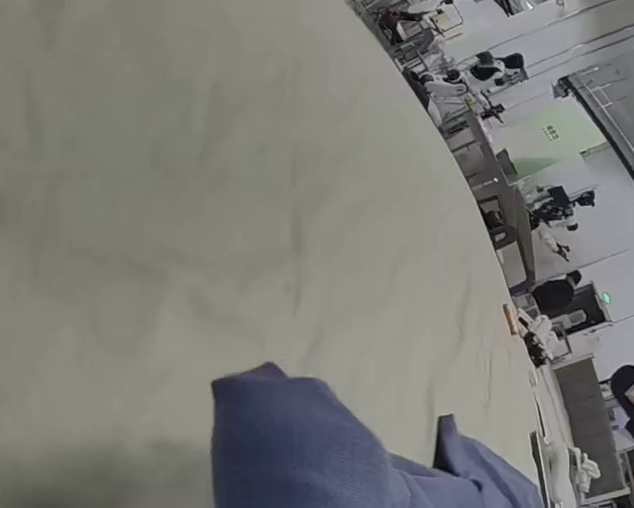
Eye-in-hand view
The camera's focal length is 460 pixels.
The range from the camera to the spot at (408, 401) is 11.9 inches.
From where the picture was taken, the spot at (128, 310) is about 5.5 inches away.
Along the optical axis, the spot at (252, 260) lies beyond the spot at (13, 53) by 3.1 inches.
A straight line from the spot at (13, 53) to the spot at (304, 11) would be 19.3 inches long.
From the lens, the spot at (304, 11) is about 21.7 inches away.
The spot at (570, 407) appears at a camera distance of 126.2 inches.
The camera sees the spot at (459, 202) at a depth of 39.4 inches.
